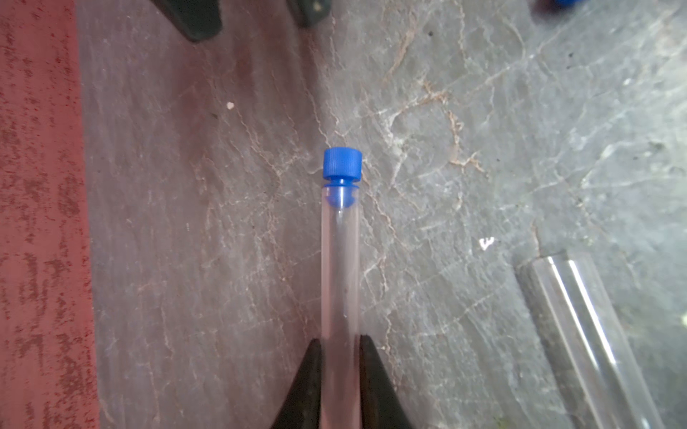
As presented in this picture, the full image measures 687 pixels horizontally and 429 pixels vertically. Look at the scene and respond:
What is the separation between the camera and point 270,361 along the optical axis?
0.156 meters

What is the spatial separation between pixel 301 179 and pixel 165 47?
0.675 feet

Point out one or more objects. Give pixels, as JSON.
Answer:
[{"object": "test tube", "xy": [341, 267]}, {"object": "half-seated stopper", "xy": [342, 163]}]

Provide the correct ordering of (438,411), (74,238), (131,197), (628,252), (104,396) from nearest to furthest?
(628,252) < (438,411) < (131,197) < (104,396) < (74,238)

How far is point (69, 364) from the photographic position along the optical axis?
0.286 meters

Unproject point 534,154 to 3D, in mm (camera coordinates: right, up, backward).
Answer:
(75, 21, -93)

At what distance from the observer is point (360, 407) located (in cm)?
8.7

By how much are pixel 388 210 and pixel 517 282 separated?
0.194ft

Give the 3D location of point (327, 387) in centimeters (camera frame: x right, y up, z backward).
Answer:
(-0.5, -5.9, -8.7)

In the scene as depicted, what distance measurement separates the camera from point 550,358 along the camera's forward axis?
0.090 m

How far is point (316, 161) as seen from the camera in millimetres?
142

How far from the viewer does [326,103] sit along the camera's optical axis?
0.140 metres

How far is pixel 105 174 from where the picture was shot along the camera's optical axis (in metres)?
0.284

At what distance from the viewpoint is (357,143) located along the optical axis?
0.130 meters

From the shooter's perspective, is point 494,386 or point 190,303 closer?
point 494,386

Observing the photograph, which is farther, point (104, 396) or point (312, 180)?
point (104, 396)

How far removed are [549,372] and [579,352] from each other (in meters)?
0.013

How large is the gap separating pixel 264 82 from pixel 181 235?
0.458 feet
